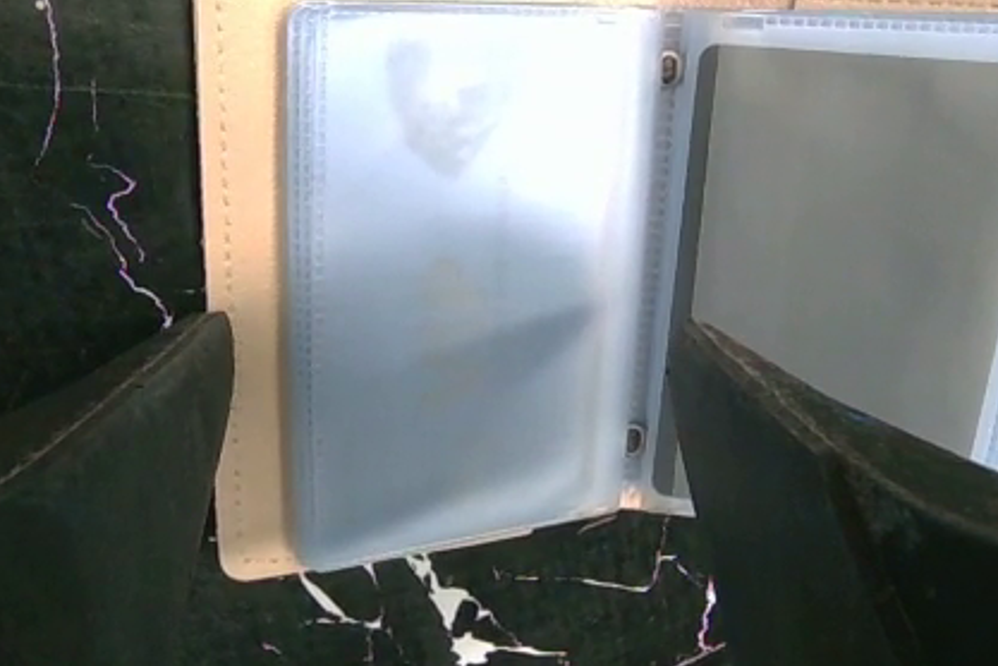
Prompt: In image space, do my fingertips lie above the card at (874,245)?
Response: No.

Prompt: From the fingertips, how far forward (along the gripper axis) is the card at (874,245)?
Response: 0.6 inches.

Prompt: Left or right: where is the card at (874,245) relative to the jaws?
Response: Right.

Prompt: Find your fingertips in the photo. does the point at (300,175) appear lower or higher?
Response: Higher.

